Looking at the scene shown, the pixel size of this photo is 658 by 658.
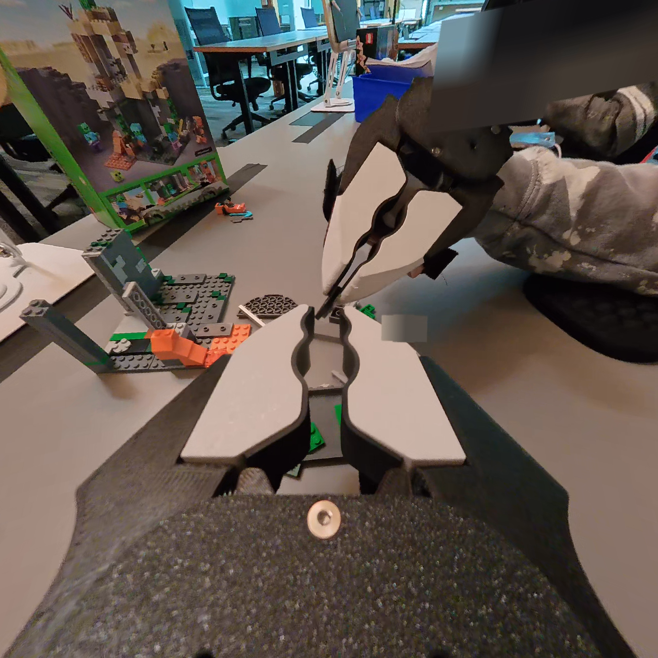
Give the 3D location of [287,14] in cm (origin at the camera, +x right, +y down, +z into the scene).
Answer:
(-66.5, -498.5, 437.2)

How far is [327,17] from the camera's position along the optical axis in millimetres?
748

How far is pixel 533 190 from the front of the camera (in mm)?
223

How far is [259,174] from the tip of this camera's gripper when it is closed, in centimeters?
51.3

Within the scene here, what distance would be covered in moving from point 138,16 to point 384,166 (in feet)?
1.318

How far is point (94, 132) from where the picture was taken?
1.079 ft

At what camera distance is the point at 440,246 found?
0.522ft

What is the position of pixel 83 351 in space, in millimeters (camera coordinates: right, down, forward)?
(-192, 18, 216)

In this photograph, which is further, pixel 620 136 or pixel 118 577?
pixel 620 136

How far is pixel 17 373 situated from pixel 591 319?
50.4 centimetres

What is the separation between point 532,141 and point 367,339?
2.432 ft

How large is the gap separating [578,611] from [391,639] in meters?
0.031

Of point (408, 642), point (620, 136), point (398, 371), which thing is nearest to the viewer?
point (408, 642)

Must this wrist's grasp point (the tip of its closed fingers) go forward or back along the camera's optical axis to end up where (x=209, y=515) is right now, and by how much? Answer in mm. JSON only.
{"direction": "back", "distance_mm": 95}

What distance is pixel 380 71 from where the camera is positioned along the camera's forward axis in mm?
732

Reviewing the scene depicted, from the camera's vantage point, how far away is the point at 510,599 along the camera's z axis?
41mm

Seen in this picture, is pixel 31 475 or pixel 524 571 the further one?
pixel 31 475

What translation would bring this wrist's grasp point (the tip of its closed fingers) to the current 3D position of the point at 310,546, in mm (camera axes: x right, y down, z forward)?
(-2, 45, -98)

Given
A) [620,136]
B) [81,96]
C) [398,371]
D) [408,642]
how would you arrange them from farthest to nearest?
[620,136], [81,96], [398,371], [408,642]

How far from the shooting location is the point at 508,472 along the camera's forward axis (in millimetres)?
61

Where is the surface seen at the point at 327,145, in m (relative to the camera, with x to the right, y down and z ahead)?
(-0.003, -0.446, 0.670)

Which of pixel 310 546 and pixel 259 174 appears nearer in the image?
pixel 310 546

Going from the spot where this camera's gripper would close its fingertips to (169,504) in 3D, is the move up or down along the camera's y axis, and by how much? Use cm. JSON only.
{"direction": "down", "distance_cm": 4.4}

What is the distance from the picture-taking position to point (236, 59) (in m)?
2.518

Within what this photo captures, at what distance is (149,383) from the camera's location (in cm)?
23.2

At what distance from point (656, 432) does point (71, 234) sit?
2.216 ft

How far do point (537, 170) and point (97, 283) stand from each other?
458mm
